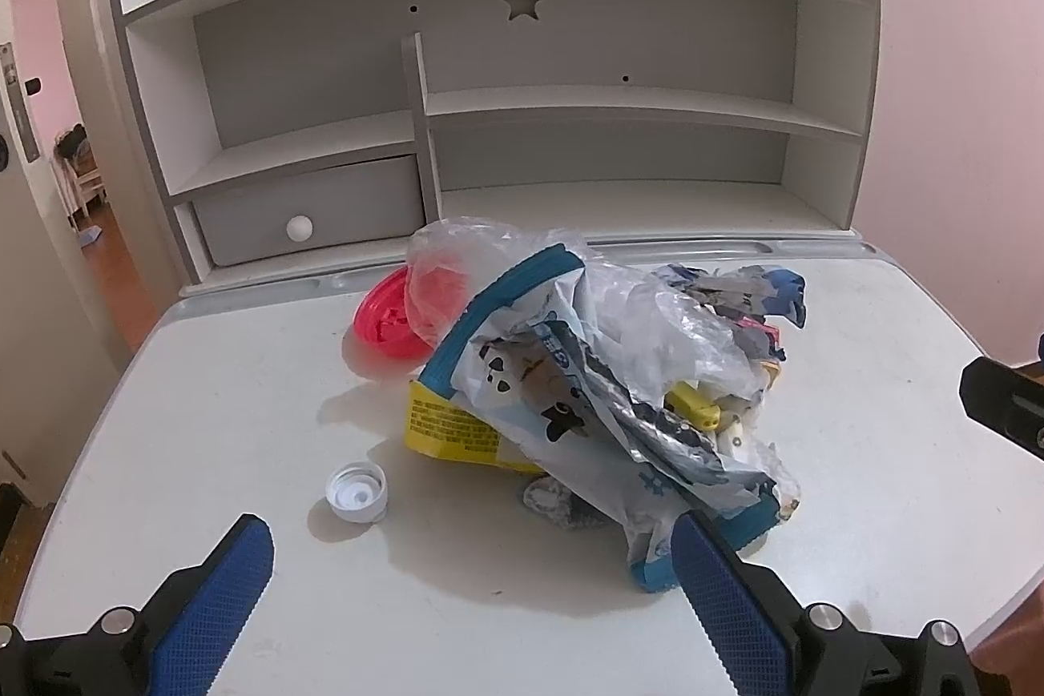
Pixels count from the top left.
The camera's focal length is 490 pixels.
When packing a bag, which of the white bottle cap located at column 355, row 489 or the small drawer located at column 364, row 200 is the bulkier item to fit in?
the small drawer
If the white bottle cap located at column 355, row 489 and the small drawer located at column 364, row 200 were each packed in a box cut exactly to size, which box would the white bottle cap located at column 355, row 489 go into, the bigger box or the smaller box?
the smaller box
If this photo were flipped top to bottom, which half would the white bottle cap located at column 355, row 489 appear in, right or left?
left
